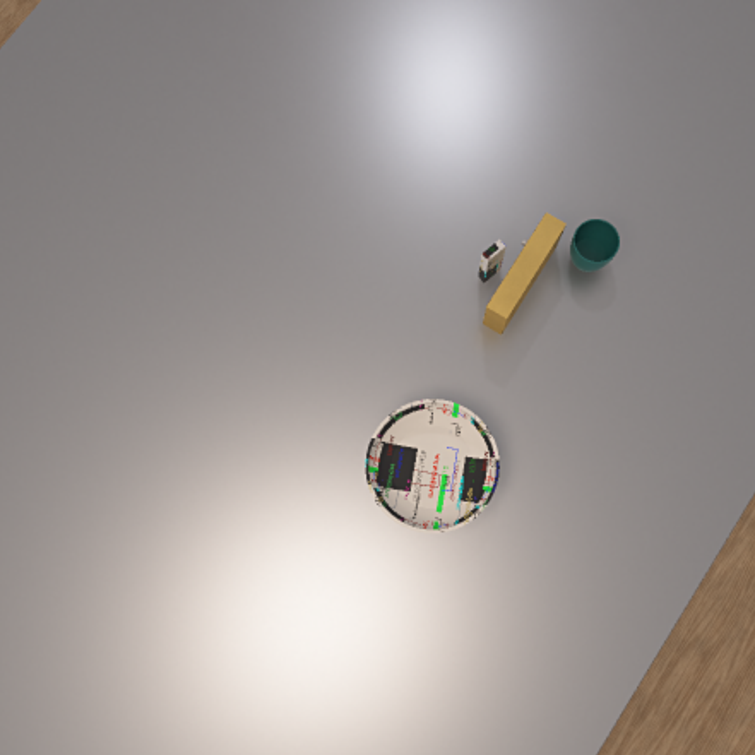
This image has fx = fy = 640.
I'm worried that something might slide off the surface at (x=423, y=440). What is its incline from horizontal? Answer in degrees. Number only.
0

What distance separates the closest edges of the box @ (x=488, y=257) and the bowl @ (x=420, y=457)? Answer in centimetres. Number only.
14.1

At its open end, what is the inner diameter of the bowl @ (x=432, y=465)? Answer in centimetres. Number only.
12.6

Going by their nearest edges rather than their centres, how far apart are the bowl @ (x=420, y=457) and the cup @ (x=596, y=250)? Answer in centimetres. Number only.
19.5

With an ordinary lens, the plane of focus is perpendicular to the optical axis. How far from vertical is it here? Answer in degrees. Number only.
77

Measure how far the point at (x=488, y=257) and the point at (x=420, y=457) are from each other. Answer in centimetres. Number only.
21.3

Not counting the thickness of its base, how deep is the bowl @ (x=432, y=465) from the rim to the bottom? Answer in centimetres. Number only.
2.7

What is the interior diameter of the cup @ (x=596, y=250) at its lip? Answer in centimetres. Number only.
4.5

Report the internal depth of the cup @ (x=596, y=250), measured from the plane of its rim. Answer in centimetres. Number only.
3.6

